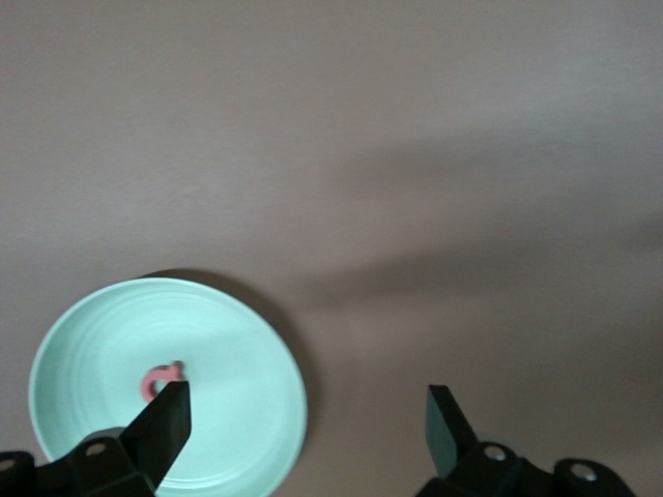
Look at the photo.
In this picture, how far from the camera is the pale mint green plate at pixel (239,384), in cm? 31.0 centimeters.
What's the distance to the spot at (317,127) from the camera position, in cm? 28.3 centimeters.
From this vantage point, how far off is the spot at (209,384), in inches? 12.2 inches.
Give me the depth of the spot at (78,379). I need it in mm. 305 millimeters.
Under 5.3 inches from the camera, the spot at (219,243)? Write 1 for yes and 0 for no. 0
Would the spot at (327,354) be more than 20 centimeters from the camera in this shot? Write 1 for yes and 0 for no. 1
